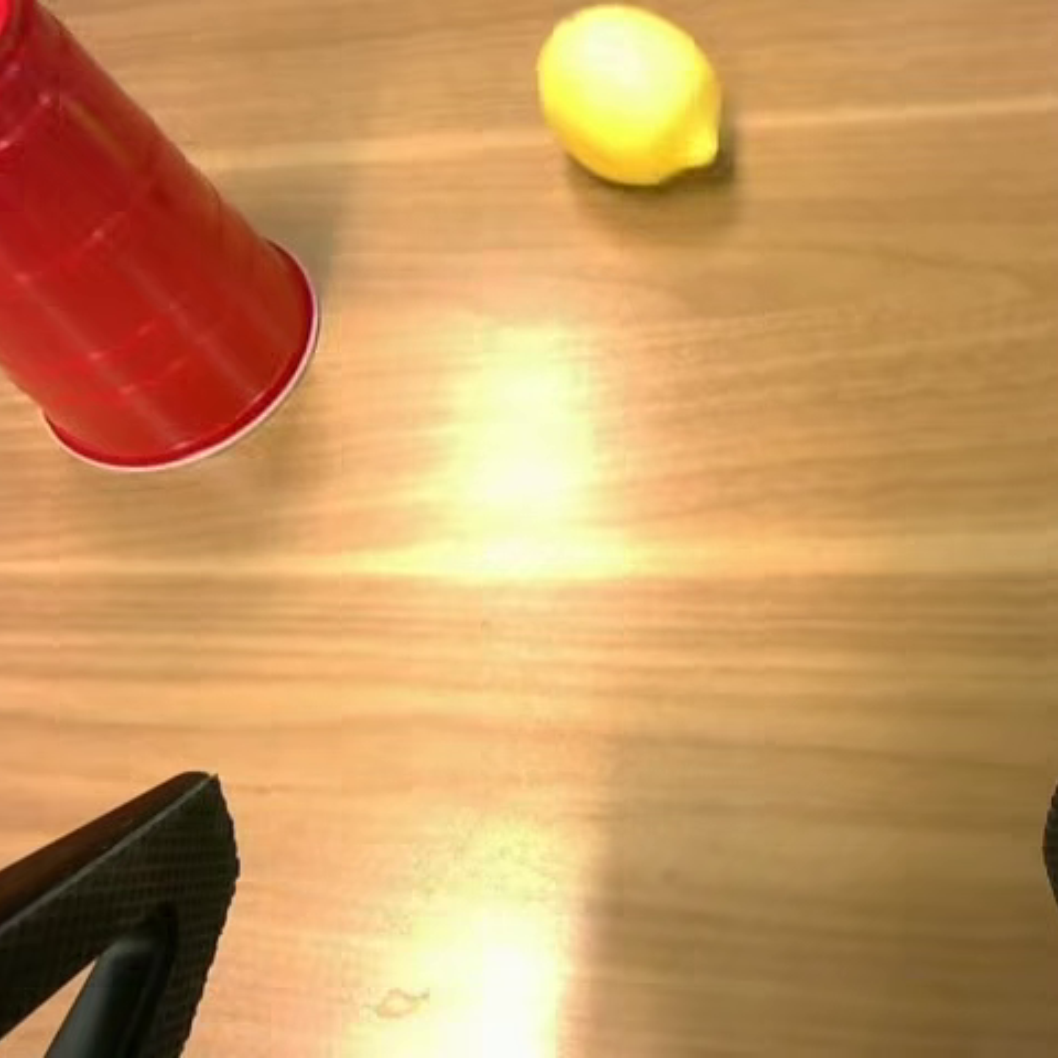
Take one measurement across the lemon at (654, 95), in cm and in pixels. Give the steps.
True size ≈ 5.8 cm
Edges: (538, 95), (721, 95)
Size in the image = 721 − 538 = 183 px
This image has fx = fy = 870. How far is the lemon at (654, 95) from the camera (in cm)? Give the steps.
Distance = focal length × true size / size in the image = 870 × 5.8 / 183 = 27.6 cm
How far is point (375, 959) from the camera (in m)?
0.206
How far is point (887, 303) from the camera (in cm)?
26.5
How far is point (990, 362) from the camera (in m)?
0.253
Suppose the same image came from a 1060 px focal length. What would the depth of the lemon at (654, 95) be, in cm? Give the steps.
Distance = focal length × true size / size in the image = 1060 × 5.8 / 183 = 33.6 cm
